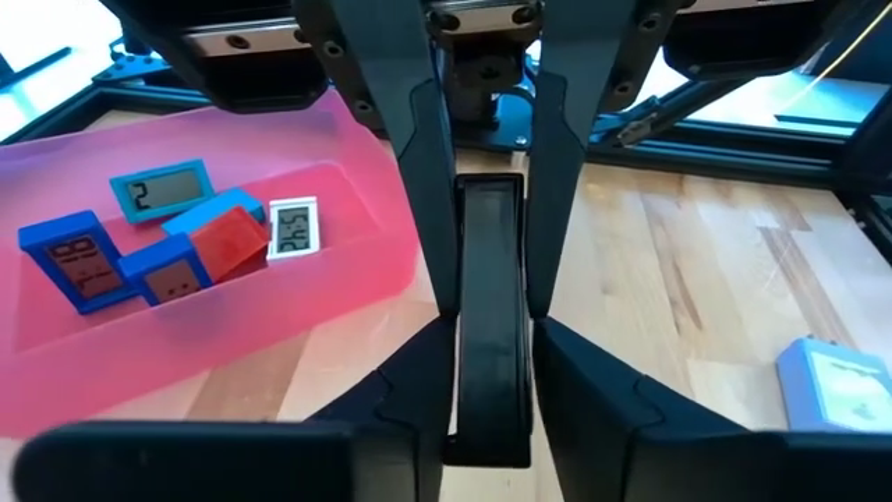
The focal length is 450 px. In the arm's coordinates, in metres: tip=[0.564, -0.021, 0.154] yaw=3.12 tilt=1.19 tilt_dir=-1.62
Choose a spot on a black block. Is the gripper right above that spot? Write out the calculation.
Black block: pixel (491, 251)
Spot straight below the gripper: (491, 334)
Error right in the picture ≈ -0.003 m
Error up in the picture ≈ 0.004 m
Picture right, in the arm's axes = (cos(yaw), sin(yaw)) = (cos(3.12), sin(3.12)) = (-1.000, 0.022)
Picture up, in the arm's axes = (-sin(yaw), cos(yaw)) = (-0.022, -1.000)
Move = error right × picture right + error up × picture up = -0.003 × (-1.000, 0.022) + 0.004 × (-0.022, -1.000) = (0.003, -0.004) m
Target = tip + move = (0.564, -0.021) + (0.003, -0.004) = (0.567, -0.025) m
Length of the move = √(0.003² + (-0.004)²) = 0.005 m
Lined up (within 0.02 m)? 0.005 < 0.02, so yes
